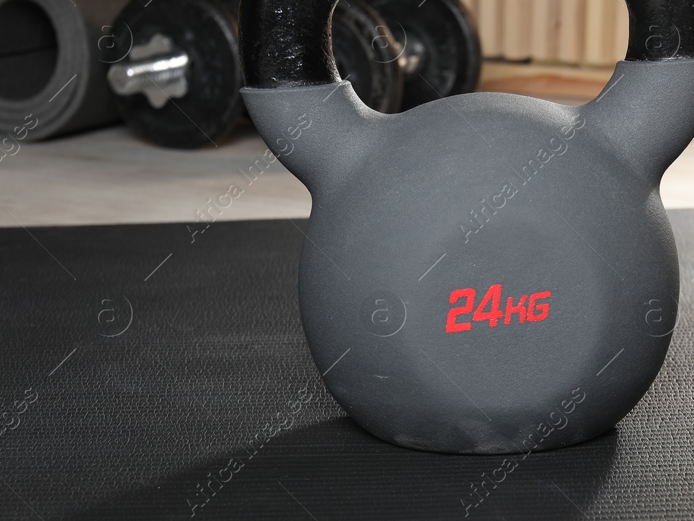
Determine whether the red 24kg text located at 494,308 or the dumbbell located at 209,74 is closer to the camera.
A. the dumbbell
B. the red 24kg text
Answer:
B.
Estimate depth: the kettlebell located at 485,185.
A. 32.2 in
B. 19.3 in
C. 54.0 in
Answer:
A.
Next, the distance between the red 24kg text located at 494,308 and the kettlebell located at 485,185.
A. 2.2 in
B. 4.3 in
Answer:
A.
